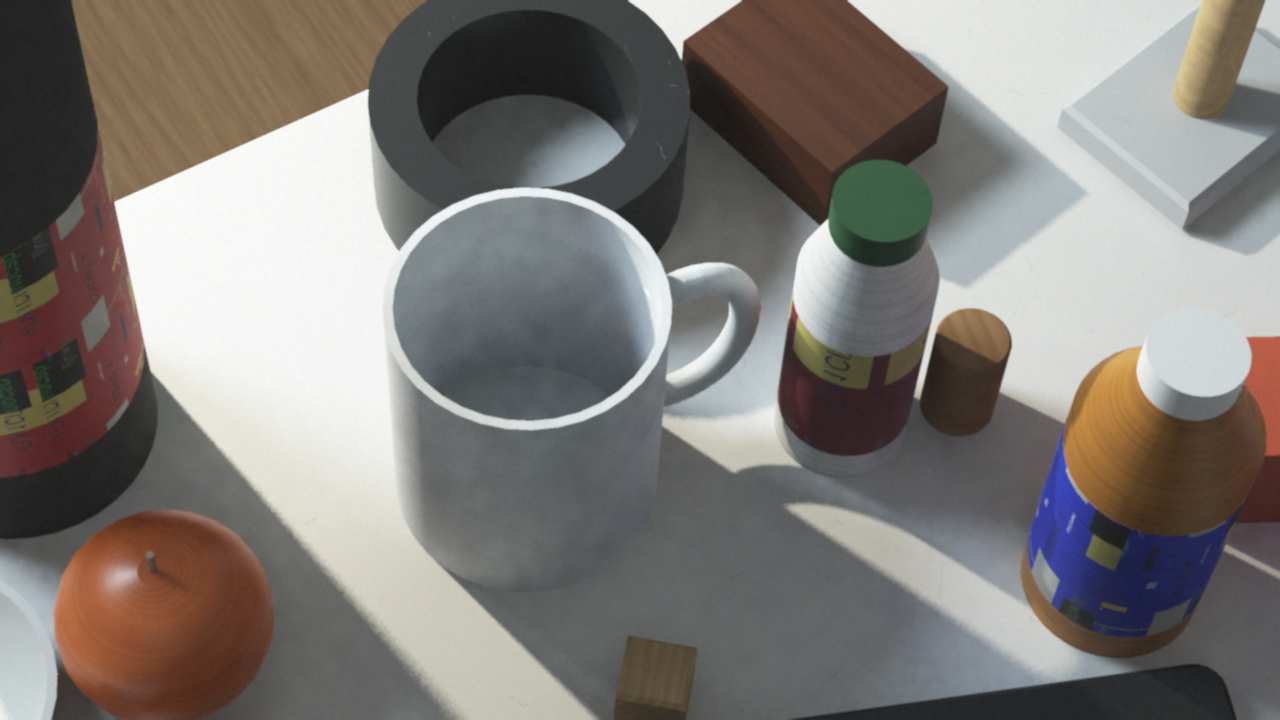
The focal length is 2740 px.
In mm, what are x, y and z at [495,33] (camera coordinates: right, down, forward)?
(-50, -114, 957)

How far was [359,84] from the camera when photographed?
217.2 cm

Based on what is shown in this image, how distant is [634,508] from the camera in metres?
0.872

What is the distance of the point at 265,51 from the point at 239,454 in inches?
51.98

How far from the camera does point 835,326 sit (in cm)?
83.6

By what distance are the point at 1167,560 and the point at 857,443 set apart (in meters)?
0.116

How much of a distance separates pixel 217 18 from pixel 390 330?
1439 millimetres

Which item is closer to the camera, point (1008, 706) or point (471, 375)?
point (1008, 706)

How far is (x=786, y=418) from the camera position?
900mm

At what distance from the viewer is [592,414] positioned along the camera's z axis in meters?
0.799

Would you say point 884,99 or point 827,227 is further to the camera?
point 884,99

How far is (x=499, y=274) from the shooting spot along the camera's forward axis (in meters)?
0.875

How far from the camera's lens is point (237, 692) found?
83.0 centimetres

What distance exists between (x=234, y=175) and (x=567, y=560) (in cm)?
20.1

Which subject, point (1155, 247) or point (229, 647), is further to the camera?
point (1155, 247)

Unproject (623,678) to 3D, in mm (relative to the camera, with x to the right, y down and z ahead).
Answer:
(-5, 98, 844)

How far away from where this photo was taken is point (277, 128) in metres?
2.146
